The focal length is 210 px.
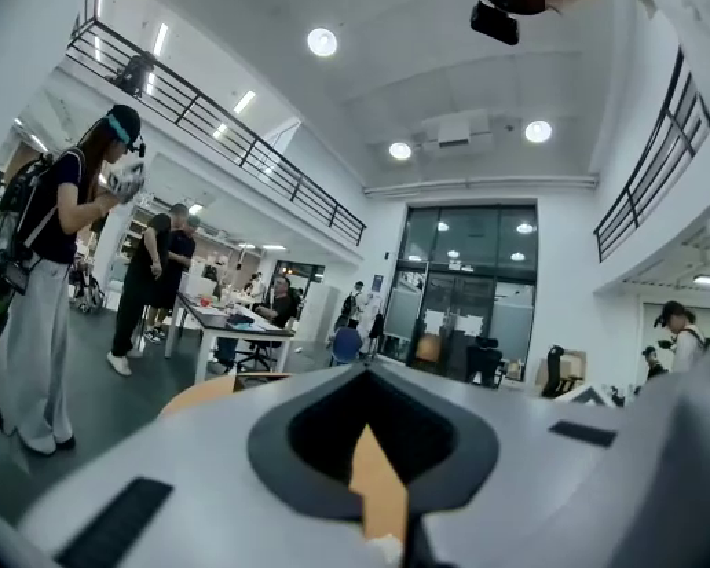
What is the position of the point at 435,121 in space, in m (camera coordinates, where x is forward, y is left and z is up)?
(3.256, -1.592, 3.252)

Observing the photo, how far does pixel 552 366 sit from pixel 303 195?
211.91 inches

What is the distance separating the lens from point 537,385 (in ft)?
9.501

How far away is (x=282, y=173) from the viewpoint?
149.02 inches

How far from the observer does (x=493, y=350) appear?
2.414 m

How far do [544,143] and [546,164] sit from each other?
19.07 inches

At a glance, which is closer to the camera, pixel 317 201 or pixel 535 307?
pixel 535 307

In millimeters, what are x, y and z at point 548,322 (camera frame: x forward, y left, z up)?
(3049, -3658, -833)

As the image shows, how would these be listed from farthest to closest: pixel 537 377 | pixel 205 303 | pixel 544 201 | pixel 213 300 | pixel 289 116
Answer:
pixel 289 116 > pixel 544 201 > pixel 537 377 > pixel 213 300 > pixel 205 303

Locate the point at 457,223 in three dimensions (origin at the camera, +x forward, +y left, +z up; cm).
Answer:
(463.6, -253.7, 147.8)

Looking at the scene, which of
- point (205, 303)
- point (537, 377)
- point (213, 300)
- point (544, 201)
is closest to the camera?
point (205, 303)

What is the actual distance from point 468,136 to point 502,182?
63.15 inches

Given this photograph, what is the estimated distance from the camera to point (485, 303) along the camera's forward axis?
156.80 inches

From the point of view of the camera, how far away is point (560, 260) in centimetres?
303.5

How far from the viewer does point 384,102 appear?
3.564 m

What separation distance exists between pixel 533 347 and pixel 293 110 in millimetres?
6740

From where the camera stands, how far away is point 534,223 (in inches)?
141.05

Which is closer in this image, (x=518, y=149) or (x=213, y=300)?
(x=213, y=300)

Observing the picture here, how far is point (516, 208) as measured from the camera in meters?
3.853

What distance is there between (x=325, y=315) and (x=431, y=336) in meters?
2.702

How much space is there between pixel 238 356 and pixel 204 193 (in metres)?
2.995

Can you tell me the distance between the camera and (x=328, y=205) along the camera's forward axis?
4602mm

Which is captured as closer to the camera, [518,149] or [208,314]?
[208,314]
